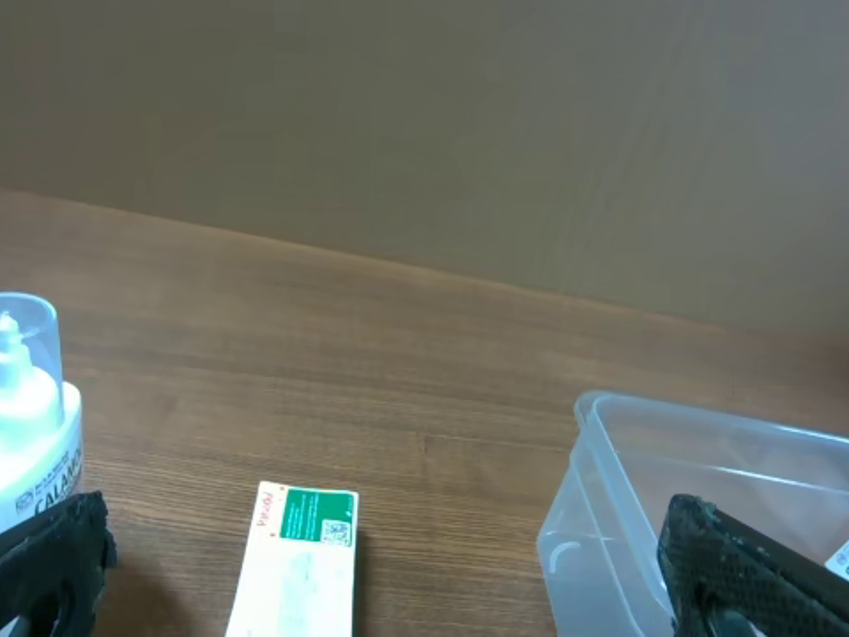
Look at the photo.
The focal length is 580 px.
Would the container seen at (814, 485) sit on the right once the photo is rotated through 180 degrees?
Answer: No
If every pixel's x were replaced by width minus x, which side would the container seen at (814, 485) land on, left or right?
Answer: Left
